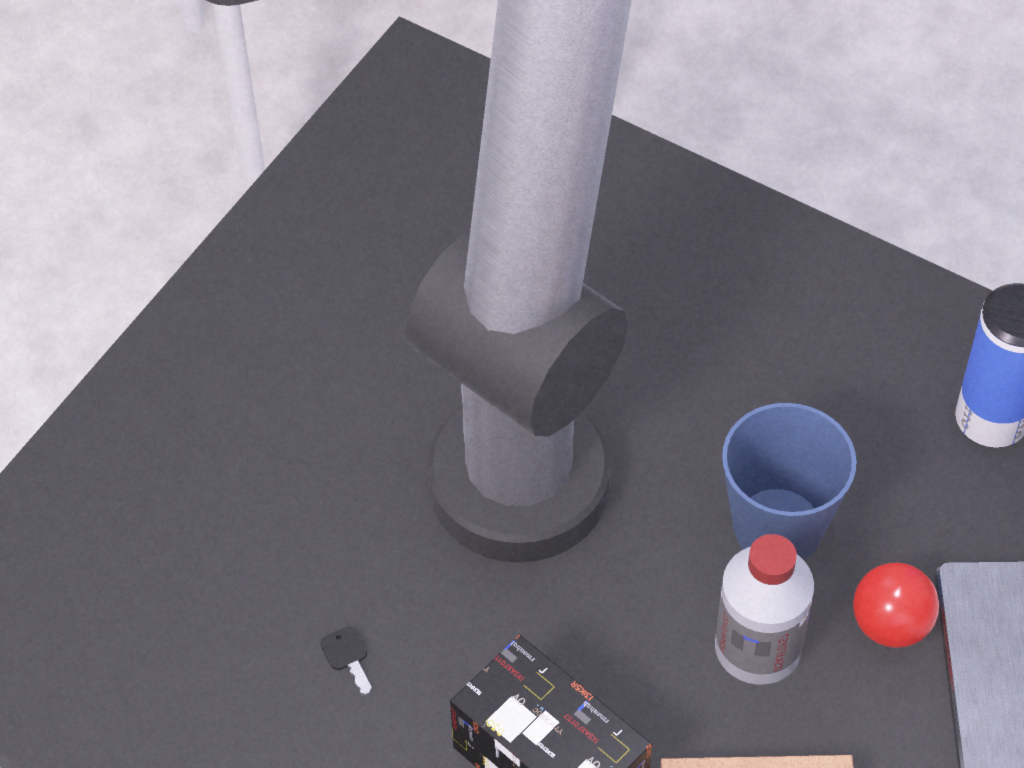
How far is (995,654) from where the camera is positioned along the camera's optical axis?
158.6 centimetres

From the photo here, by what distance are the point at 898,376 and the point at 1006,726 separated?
0.291 metres

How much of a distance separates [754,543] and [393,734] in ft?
0.902

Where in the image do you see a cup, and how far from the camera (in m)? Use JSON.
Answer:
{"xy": [786, 474], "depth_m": 1.658}

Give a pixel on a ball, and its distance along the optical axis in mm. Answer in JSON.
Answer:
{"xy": [896, 605], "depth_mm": 1561}

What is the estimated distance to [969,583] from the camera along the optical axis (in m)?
1.617

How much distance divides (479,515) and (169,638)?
227 millimetres

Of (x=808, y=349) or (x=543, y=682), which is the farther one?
(x=808, y=349)

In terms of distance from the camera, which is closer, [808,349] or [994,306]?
[994,306]

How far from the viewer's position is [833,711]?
5.174 ft

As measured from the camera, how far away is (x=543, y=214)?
1.390m

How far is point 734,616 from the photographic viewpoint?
5.024 feet

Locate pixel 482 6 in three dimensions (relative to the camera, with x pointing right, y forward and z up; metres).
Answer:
(-0.038, 3.055, 0.488)

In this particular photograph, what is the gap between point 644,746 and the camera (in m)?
1.487

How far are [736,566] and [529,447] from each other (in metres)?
0.158

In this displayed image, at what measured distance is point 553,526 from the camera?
1.619 meters

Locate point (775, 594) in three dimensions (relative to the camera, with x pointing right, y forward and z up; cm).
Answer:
(16.8, 151.0, -13.4)

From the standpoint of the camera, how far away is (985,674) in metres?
1.578

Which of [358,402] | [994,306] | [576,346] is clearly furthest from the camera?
[358,402]
